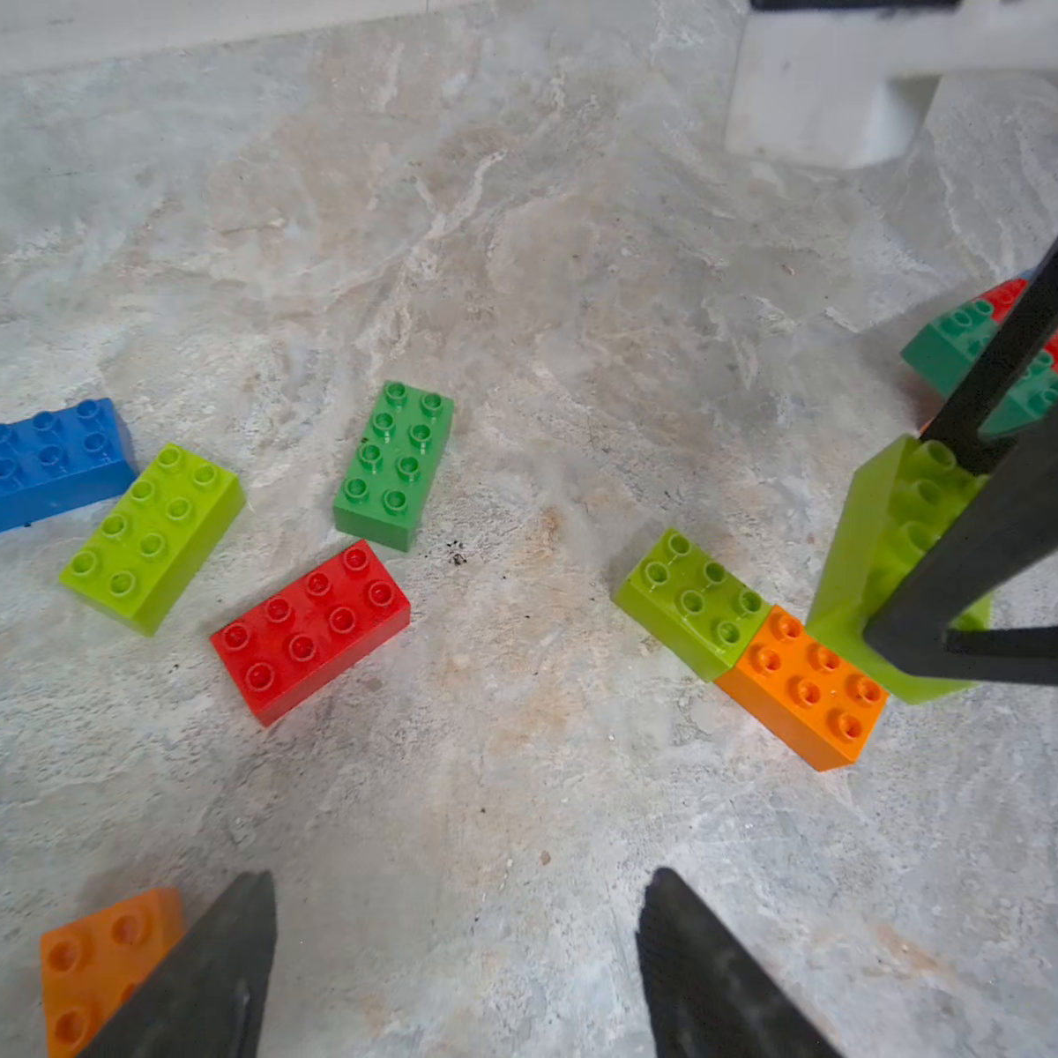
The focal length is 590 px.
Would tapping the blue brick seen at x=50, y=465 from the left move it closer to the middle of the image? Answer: Yes.
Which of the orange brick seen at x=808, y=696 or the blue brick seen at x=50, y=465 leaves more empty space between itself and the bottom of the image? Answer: The blue brick.
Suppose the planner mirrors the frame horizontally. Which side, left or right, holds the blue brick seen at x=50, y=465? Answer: Right.
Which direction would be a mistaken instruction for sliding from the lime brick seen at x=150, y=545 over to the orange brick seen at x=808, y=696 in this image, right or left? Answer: Left.
